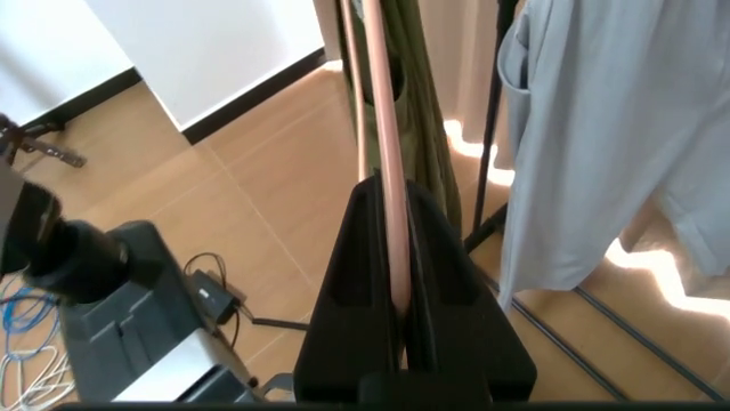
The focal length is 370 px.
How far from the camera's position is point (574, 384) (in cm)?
91.5

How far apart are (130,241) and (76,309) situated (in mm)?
95

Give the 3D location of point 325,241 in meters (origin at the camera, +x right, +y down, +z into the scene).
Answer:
(-0.139, 0.124, 1.298)

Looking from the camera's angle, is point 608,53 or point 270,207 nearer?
point 608,53

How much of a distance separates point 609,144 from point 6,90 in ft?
8.695

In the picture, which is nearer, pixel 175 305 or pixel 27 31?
pixel 175 305

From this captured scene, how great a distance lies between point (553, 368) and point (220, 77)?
168.1 cm

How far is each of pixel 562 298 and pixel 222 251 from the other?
3.748 feet

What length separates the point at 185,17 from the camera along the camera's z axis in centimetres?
142.6

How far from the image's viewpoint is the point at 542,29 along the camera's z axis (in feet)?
1.195

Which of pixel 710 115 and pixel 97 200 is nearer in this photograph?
pixel 710 115

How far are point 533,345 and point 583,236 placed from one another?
44.0 centimetres

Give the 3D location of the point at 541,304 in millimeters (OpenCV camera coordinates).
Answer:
(491, 274, 1024)

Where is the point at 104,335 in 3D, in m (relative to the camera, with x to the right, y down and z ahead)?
(-0.290, 0.143, 0.402)

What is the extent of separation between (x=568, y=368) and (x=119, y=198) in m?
1.858

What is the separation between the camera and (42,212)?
1.106ft

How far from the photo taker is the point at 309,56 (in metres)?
1.774

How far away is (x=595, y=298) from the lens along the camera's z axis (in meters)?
0.995

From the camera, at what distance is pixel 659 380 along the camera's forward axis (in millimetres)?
879

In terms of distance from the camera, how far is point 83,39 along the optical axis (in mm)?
1917

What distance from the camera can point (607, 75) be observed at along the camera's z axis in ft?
1.315
